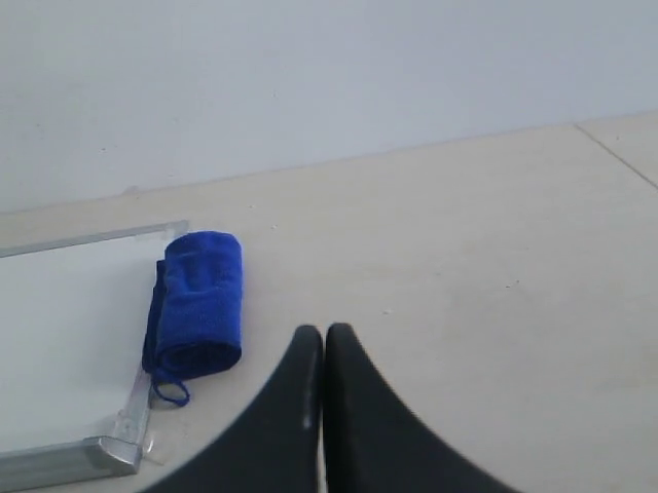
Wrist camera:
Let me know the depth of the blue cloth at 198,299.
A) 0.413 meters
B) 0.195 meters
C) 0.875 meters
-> A)
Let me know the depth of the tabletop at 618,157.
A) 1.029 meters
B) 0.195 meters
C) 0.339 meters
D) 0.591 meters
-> D)
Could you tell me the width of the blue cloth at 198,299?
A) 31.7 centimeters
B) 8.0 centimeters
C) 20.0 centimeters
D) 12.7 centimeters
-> B)
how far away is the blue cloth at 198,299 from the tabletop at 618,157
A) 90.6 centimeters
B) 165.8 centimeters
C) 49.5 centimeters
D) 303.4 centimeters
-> C)
